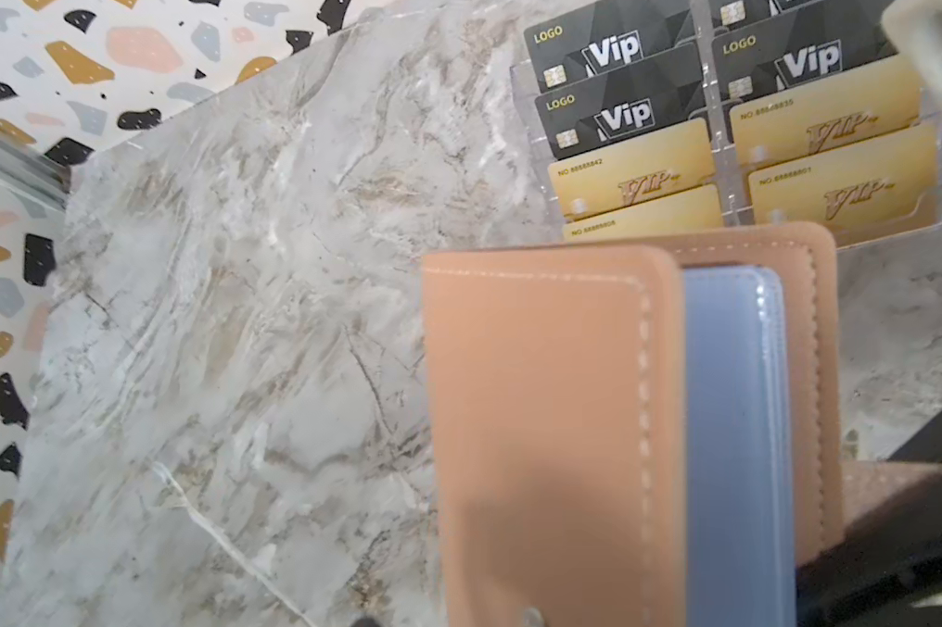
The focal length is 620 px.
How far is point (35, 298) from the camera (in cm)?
64.8
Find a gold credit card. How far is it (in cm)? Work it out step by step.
Position in the image: (655, 165)
Endpoints: (557, 195), (710, 148)
Apparent size = sqrt((710 - 557)^2 + (195 - 148)^2) = 160 px
Actual size ≈ 8.5 cm
Distance from the camera = focal length * actual size / apparent size = 620 * 8.5 / 160 = 32.9 cm
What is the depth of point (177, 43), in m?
0.585
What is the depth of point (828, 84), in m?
0.308
